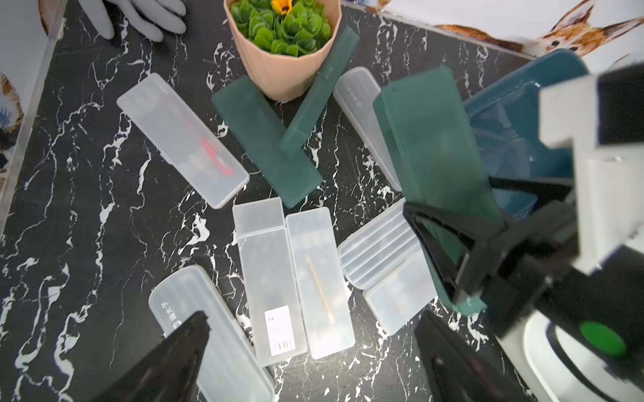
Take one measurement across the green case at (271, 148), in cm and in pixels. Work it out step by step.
True span ≈ 19.3 cm
Edges: (226, 85), (306, 196)
Span in the image = √((306 - 226)² + (196 - 85)²) = 137 px
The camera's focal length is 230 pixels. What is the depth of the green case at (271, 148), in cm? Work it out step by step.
Distance from the camera = focal length · true span / span in the image = 230 · 19.3 / 137 = 32.4 cm
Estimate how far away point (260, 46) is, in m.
0.258
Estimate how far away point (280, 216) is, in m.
0.330
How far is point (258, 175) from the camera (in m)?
0.355
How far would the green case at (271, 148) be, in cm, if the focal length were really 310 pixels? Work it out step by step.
Distance from the camera = focal length · true span / span in the image = 310 · 19.3 / 137 = 43.7 cm
